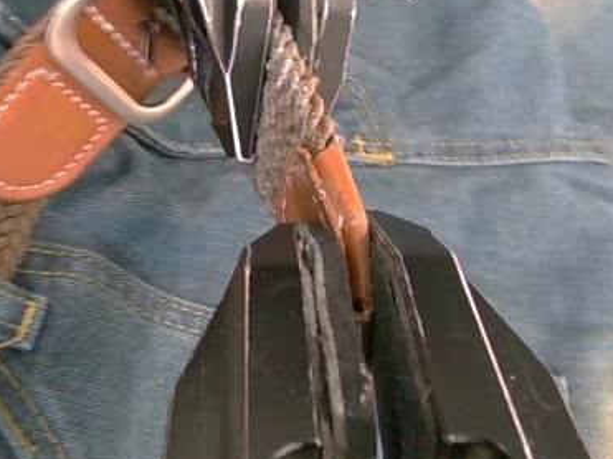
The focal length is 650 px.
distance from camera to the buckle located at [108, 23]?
0.132 meters from the camera.
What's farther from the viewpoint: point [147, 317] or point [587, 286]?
Point [587, 286] is further away.
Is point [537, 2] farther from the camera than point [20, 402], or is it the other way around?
Point [537, 2], I'd say.
